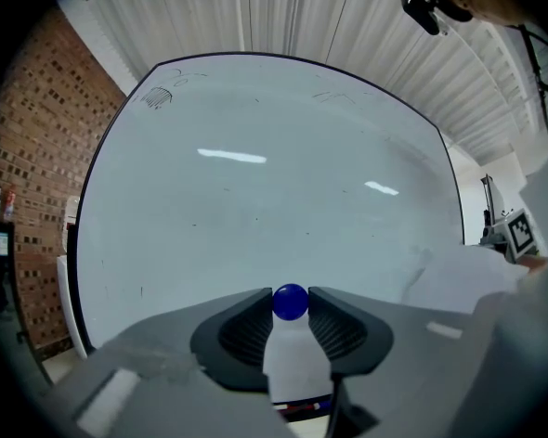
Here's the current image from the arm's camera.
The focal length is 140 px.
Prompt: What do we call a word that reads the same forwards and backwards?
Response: It is called a palindrome.

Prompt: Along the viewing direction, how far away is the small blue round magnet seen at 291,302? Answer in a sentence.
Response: The z-distance from the camera to the small blue round magnet seen at 291,302 is 10.4 centimetres.

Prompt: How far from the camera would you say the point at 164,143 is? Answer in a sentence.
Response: The point at 164,143 appears at a camera distance of 21.6 centimetres.

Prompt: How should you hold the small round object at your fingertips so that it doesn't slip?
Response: Pinch it gently, centred between both fingers.

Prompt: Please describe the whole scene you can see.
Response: I'm facing a large whiteboard with a dark frame, with a few faint marks drawn on it and light reflecting off its surface. A small round blue object is at the tips of my black gripper fingers. There is a brick wall to the left and a pale ribbed ceiling above.

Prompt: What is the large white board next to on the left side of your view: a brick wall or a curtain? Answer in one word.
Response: Brick

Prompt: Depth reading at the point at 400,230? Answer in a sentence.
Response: In this image, the depth of the point at 400,230 is roughly 23.9 centimetres.

